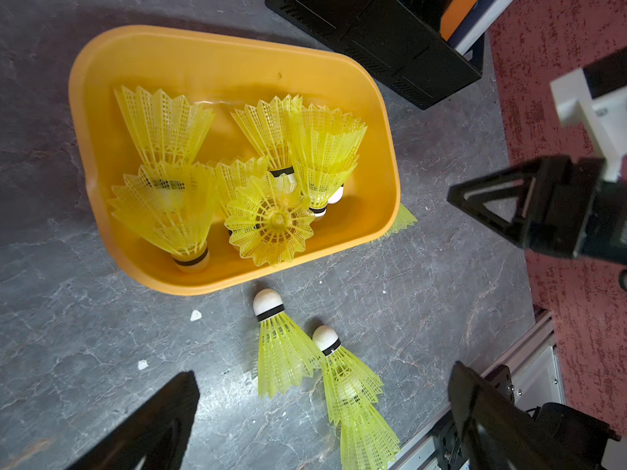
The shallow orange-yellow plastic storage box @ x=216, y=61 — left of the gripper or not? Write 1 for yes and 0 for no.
1
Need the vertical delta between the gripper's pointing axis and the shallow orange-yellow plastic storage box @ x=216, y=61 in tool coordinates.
Up 4.2 in.
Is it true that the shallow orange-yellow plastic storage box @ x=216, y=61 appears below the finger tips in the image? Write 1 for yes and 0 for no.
0.
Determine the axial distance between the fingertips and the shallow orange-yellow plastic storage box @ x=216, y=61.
~6.9 in.
